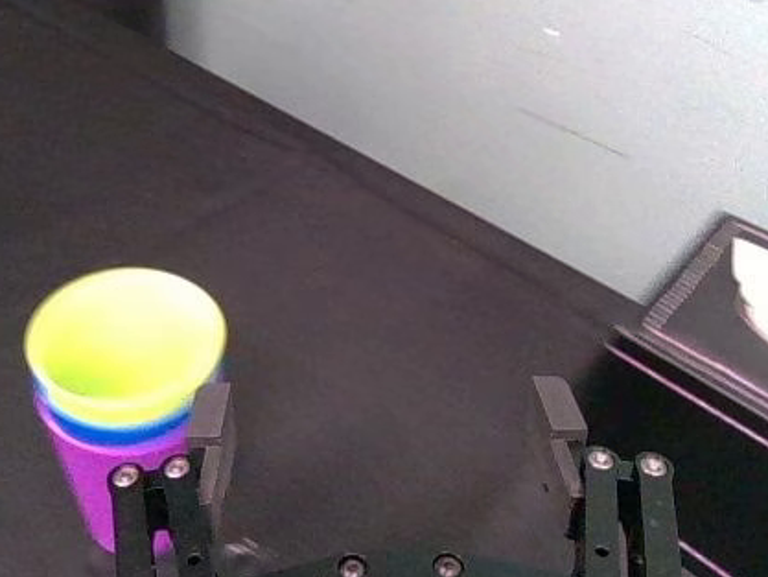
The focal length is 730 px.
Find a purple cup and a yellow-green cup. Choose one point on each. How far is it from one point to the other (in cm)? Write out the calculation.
Purple cup: pixel (89, 465), depth ≈ 24.1 cm
Yellow-green cup: pixel (126, 341), depth ≈ 27.4 cm
Gap across the image ≈ 3.4 cm
Depth gap = 27.4 - 24.1 = 3.3 cm
Distance = √(gap across the image² + depth gap²) = √(3.4² + 3.3²) = 4.7 cm
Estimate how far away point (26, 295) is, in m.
0.399
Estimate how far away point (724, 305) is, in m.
0.304
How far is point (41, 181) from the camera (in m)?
0.486
